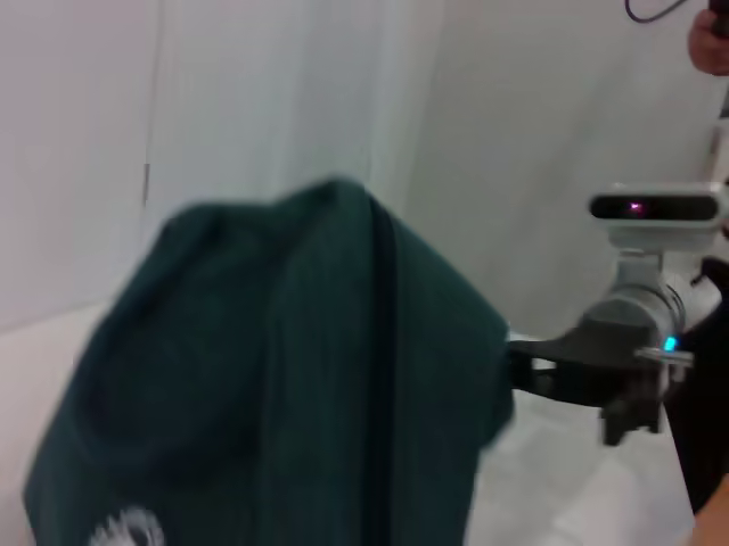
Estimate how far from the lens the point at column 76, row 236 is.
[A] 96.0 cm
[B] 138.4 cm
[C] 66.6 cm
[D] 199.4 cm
C
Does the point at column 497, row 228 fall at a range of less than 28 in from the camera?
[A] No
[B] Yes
A
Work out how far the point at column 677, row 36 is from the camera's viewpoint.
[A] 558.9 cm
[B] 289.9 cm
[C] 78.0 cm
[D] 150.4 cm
D
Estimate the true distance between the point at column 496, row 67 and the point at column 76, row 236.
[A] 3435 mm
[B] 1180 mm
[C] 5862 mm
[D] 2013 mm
B
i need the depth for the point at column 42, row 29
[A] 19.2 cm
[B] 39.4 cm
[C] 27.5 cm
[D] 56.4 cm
D
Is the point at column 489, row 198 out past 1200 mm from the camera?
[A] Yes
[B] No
A
